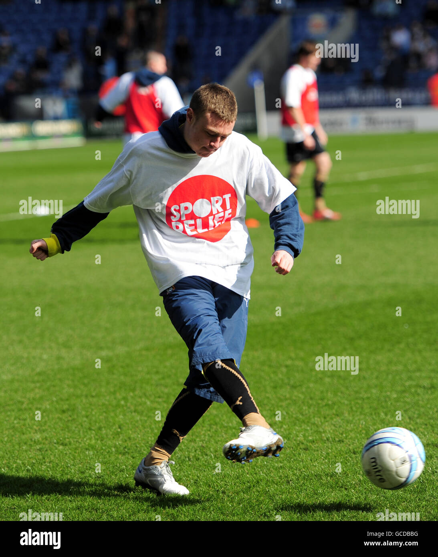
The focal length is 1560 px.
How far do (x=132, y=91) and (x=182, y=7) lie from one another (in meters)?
57.4

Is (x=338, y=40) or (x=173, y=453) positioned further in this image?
(x=338, y=40)

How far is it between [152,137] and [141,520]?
164 centimetres

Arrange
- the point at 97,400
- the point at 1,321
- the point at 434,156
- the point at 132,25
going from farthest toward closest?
the point at 132,25 > the point at 434,156 > the point at 1,321 > the point at 97,400

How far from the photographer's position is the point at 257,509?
253 inches

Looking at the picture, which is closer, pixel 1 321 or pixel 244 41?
pixel 1 321

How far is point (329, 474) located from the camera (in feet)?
23.3

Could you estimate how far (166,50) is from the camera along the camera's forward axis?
72375 mm

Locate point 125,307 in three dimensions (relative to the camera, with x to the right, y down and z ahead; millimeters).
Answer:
(-820, 259, 13727)

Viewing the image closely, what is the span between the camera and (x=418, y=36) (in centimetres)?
6525

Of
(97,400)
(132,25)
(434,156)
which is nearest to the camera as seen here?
(97,400)

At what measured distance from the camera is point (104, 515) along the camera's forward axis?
6.39m

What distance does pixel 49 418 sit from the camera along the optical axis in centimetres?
873

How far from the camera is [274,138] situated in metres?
59.5

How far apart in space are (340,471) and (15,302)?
24.8 feet

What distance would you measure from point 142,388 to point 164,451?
2707 millimetres

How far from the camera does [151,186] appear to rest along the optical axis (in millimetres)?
6762

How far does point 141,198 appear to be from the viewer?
6828 millimetres

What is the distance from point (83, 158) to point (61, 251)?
39100 mm

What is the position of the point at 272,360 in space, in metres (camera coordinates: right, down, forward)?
(0.37, 0.56, 10.64)

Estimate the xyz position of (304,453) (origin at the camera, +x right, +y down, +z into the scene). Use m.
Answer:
(0.42, 0.85, 7.61)

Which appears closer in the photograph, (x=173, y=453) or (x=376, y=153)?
(x=173, y=453)

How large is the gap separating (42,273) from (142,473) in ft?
33.6
